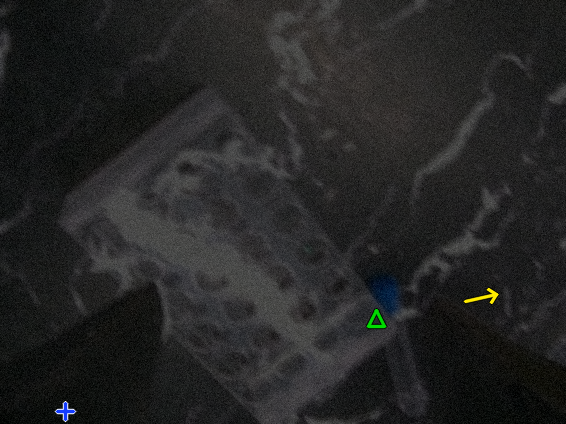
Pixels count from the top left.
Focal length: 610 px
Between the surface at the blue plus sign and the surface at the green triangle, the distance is 20 centimetres.
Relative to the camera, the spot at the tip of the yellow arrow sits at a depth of 32 centimetres.
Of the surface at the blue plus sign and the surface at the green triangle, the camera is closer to the surface at the blue plus sign.
